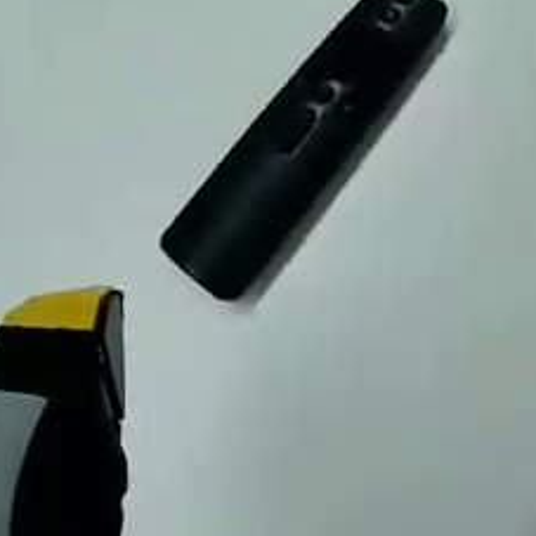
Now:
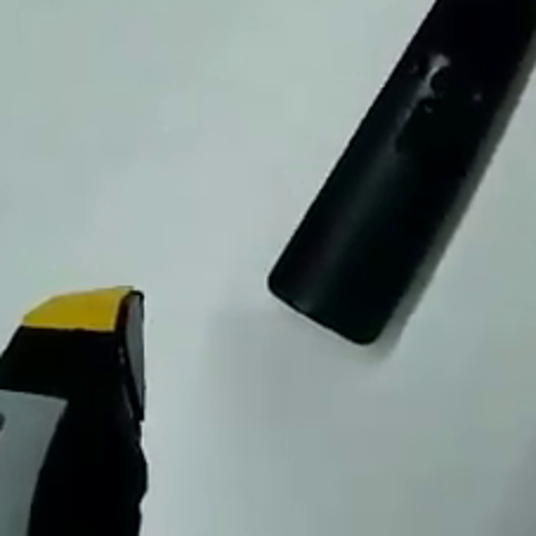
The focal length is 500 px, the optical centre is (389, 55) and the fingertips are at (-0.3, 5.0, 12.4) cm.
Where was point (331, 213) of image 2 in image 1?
[221, 197]
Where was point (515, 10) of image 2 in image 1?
[407, 43]
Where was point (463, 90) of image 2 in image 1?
[344, 107]
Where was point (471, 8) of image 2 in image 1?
[364, 38]
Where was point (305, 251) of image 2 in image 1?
[198, 224]
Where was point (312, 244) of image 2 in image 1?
[205, 219]
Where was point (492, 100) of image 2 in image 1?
[369, 118]
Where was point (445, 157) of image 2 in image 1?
[319, 161]
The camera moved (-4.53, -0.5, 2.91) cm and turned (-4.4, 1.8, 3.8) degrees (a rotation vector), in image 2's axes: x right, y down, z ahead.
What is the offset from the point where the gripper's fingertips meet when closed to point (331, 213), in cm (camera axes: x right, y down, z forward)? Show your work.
Same point in image 1: (221, 197)
Lens distortion: too large to triangulate
Depth by eye: about 14.2 cm
Right of the camera: about -1.7 cm
Down from the camera: about 4.7 cm
Offset = (right, down, depth) - fingertips = (-1.7, 4.7, 14.2) - (-0.3, 5.0, 12.4) = (-1.4, -0.3, 1.8) cm
If I closed now, would that point be between the fingertips? no
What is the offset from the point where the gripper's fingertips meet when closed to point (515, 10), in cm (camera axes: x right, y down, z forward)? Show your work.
Same point in image 1: (407, 43)
Lens distortion: small
Without the rotation = (407, 43) rotated by (4.4, -1.8, -3.8) degrees = (389, 4)
Disparity in x = 389 - 515 = -126 px
Pixels from centre = 389 - 389 = 0 px
Depth = (focal length * move right - pixels from centre * move ahead) / disparity = (500 * (-4.53) - 0 * 2.91) / (-126) = (-2265 - 0) / (-126) = -2265 / (-126) = 18.0 cm
Right of the camera = (x - centre x) * depth / focal length = (515 - 389) * 18.0 / 500 = 4.5 cm
Down from the camera = (y - centre y) * depth / focal length = (10 - 55) * 18.0 / 500 = -1.6 cm
Offset = (right, down, depth) - fingertips = (4.5, -1.6, 18.0) - (-0.3, 5.0, 12.4) = (4.8, -6.6, 5.6) cm
If I closed now, would that point be between the fingertips? no
